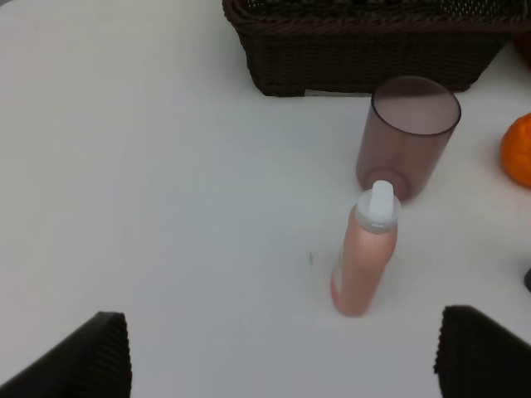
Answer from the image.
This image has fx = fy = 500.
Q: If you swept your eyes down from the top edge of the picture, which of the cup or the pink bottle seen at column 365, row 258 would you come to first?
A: the cup
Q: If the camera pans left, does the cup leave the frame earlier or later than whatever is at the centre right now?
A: earlier
